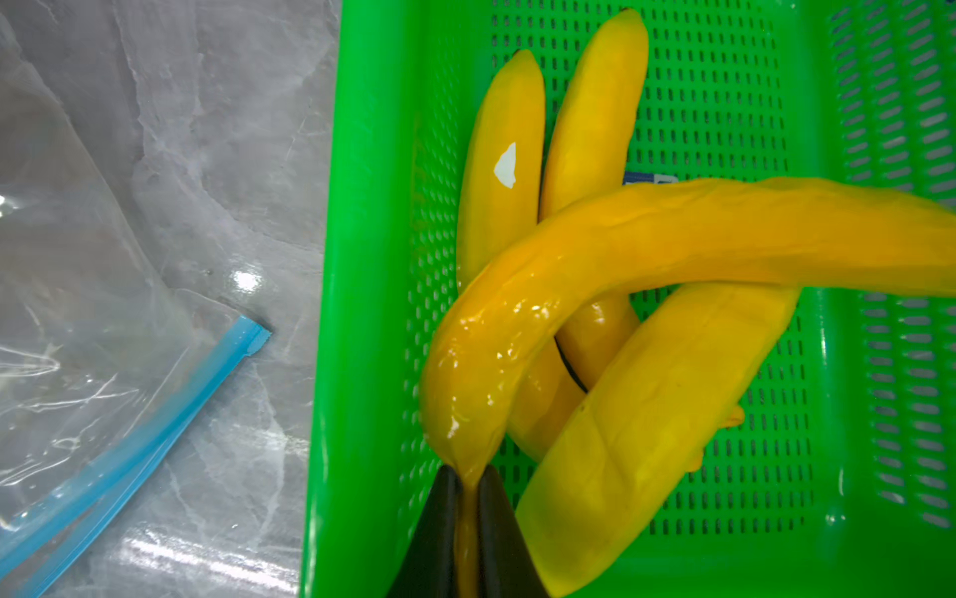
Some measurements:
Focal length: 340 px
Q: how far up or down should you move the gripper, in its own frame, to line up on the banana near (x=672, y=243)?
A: Up 0.055 meters
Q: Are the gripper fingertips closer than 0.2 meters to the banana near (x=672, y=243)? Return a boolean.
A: True
